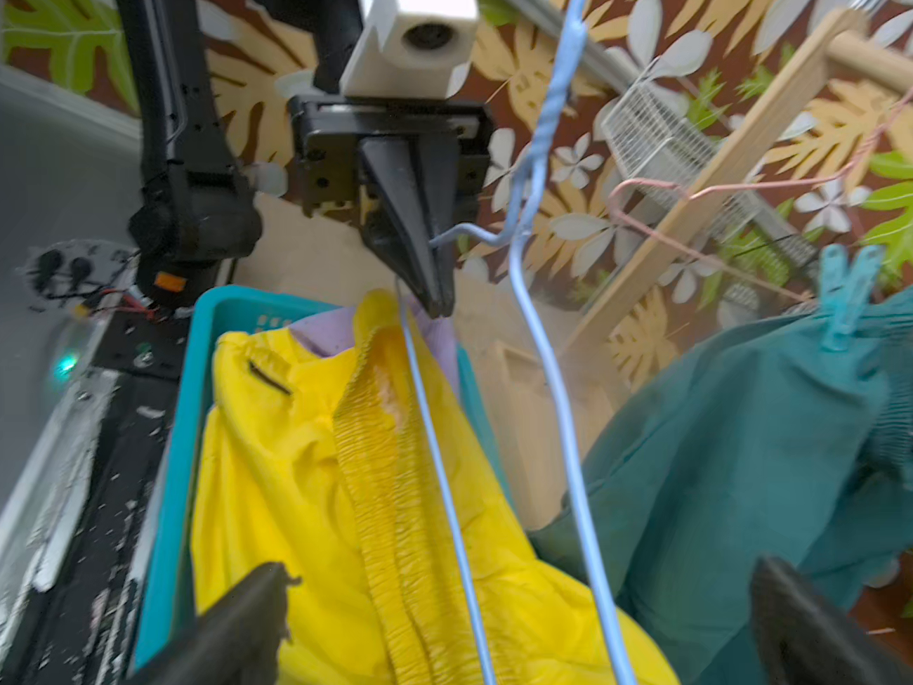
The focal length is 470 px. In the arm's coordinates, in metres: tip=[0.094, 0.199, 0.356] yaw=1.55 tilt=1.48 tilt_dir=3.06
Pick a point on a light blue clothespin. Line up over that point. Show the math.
Light blue clothespin: at (845, 303)
Spot straight below the gripper: below the image
Offset right in the image ≈ 0.169 m
Offset up in the image ≈ 0.170 m
Image right, in the arm's axes = (cos(yaw), sin(yaw)) = (cos(1.55), sin(1.55)) = (0.021, 1.000)
Image up, in the arm's axes = (-sin(yaw), cos(yaw)) = (-1.000, 0.021)
Move = offset right * image right + offset up * image up = 0.169 * (0.021, 1.000) + 0.170 * (-1.000, 0.021) = (-0.166, 0.173) m
Goal = tip + move = (0.094, 0.199) + (-0.166, 0.173) = (-0.072, 0.372) m
Distance to move = sqrt((-0.166)^2 + 0.173^2) = 0.240 m
Already lined up (within 0.02 m)? 0.240 >= 0.02, so no
